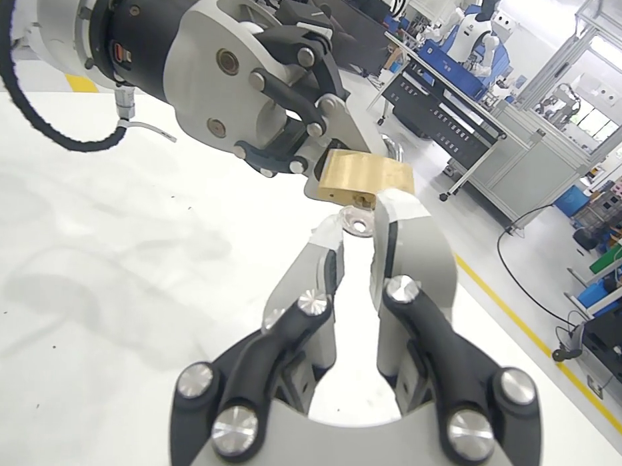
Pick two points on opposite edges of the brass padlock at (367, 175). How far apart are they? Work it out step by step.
Physical span ≈ 2.8 cm
Opposite edges: (363, 208), (371, 153)
Span in pixels = sqrt((371 - 363)^2 + (208 - 153)^2) = 56 px
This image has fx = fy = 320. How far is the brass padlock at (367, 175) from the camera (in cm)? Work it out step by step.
Distance from the camera = focal length * physical span / span in pixels = 320 * 2.8 / 56 = 16.0 cm
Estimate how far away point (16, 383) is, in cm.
19.9
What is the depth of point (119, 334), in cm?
25.4
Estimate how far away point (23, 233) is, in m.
0.266
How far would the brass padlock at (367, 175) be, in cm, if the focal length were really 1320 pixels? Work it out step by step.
Distance from the camera = focal length * physical span / span in pixels = 1320 * 2.8 / 56 = 66.0 cm
